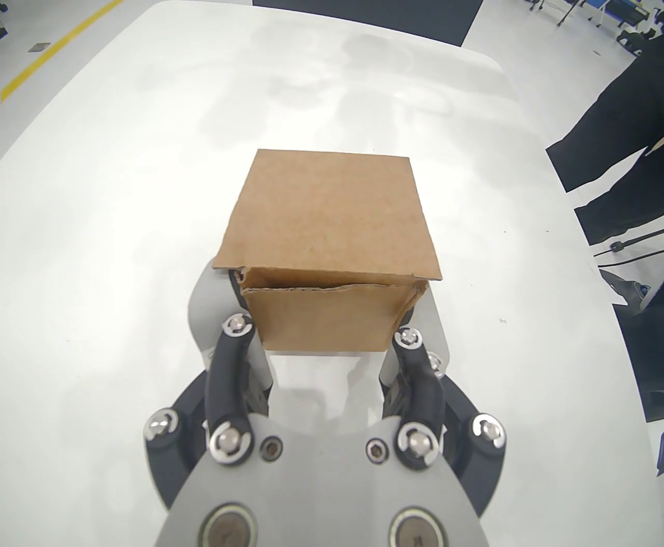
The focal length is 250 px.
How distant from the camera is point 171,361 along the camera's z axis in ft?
0.500

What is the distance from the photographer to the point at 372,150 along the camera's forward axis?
0.256 meters

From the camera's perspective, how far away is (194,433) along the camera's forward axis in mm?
74

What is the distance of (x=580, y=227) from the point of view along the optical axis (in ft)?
0.820

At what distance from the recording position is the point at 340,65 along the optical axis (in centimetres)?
32.4

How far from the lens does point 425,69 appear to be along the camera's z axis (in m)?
0.351

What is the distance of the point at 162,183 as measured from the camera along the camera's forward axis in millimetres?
207

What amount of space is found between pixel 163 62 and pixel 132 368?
1.161ft

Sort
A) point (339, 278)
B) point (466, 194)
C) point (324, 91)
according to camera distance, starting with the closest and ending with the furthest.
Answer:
point (339, 278) < point (466, 194) < point (324, 91)

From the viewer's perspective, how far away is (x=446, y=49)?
0.394 meters

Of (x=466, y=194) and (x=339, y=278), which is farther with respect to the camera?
(x=466, y=194)

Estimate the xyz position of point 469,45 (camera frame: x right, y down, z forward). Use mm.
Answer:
(1396, -2223, 2184)

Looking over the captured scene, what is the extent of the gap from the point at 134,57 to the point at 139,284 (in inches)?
12.50

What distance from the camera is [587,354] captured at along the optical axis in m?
0.182

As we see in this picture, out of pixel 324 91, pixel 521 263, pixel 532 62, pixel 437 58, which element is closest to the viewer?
pixel 521 263

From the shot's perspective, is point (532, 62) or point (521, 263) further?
point (532, 62)

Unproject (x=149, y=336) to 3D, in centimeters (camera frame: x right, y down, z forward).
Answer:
(-11.3, 3.9, 15.7)

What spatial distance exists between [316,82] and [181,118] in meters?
0.167

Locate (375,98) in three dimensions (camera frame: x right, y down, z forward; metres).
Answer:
(0.064, -0.222, 0.300)

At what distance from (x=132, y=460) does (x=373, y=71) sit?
0.468 metres

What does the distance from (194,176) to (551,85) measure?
3405 mm

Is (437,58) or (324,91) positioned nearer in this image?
(324,91)
